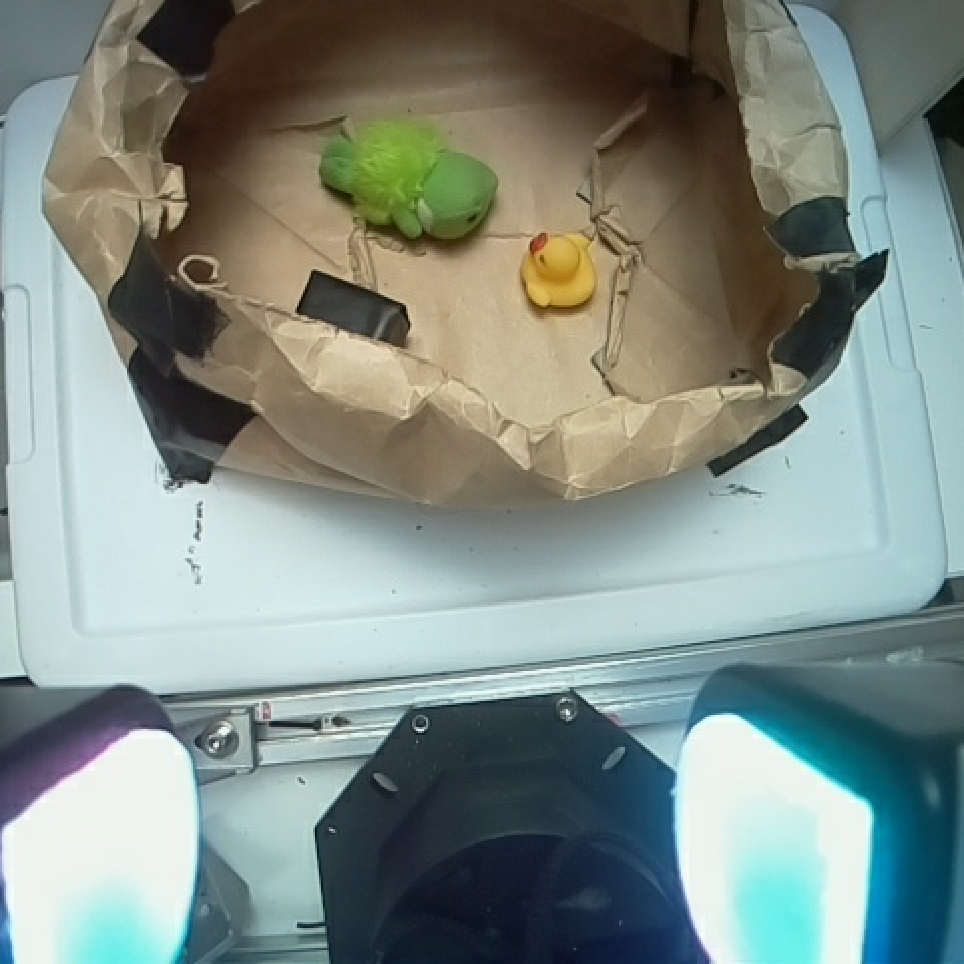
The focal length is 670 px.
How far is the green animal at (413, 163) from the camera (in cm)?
29.4
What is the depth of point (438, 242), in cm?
31.7
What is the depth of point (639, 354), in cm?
30.8
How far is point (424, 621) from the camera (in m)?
0.311
